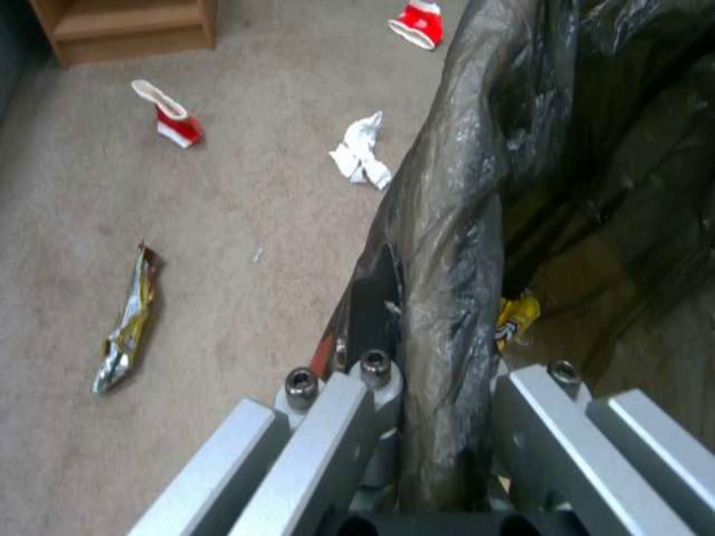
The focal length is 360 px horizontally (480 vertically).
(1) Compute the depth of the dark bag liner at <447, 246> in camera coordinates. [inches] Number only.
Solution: 4.3
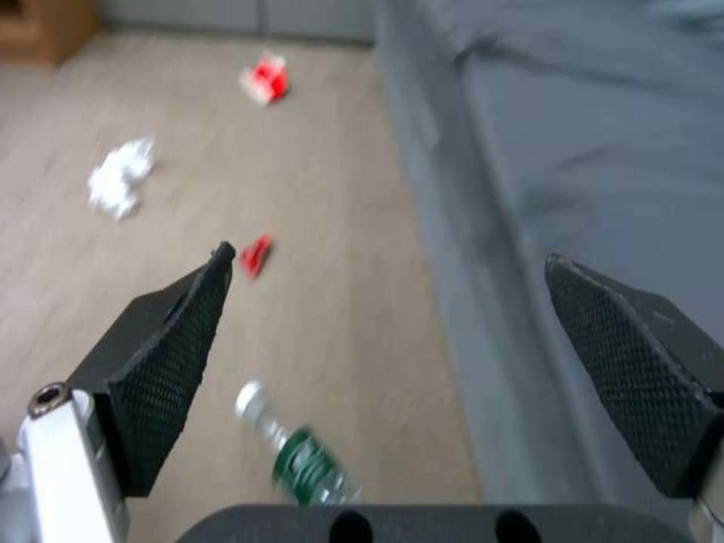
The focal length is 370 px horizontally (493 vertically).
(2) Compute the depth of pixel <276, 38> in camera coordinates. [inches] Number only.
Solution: 50.6
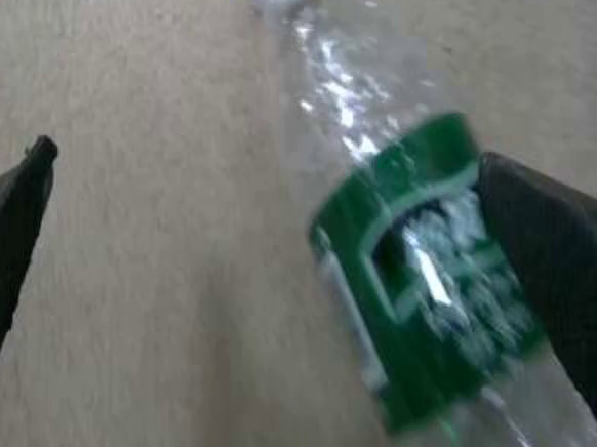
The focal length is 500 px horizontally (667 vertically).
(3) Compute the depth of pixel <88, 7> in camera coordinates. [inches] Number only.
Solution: 7.7
